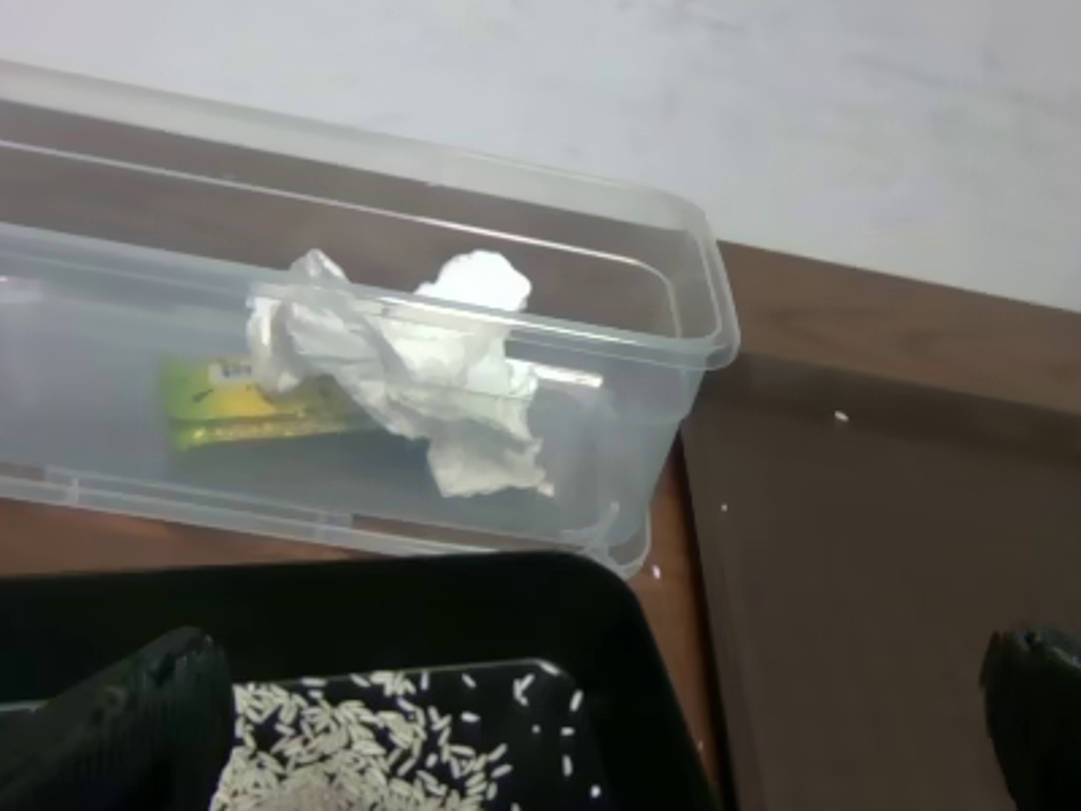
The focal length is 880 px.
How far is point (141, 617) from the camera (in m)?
0.238
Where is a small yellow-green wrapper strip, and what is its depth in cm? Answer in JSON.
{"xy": [249, 404], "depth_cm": 29.0}
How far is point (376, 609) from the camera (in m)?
0.261
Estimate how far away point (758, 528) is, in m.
0.365
